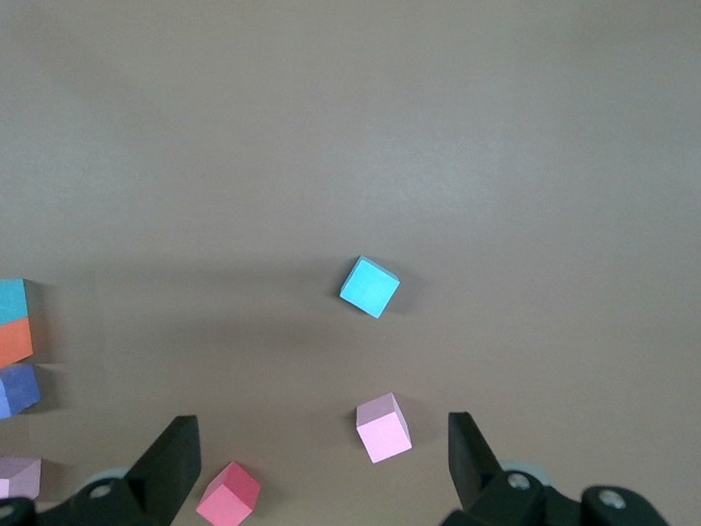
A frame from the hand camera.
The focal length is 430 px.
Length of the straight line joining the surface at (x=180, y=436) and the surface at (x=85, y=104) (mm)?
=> about 634 mm
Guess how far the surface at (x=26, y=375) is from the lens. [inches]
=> about 24.6 in
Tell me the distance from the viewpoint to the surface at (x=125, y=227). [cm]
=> about 61.8 cm
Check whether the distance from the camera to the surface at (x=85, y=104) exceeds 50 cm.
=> yes
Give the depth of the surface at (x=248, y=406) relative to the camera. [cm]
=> about 65.0 cm
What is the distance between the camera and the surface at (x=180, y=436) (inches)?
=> about 5.3 in
